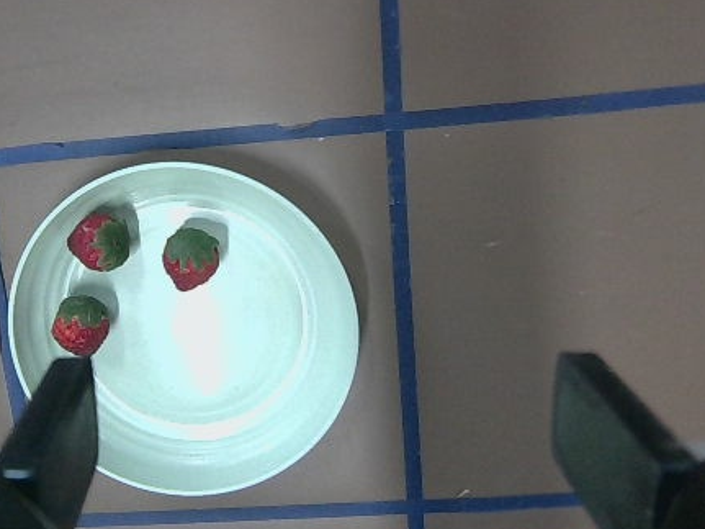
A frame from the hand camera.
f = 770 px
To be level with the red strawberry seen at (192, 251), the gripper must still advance 24.6 centimetres.
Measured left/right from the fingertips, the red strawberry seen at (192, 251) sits 5.8 centimetres left.
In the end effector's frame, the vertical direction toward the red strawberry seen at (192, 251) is down.
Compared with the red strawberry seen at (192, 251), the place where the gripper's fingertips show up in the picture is lower.
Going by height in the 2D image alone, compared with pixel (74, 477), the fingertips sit higher.
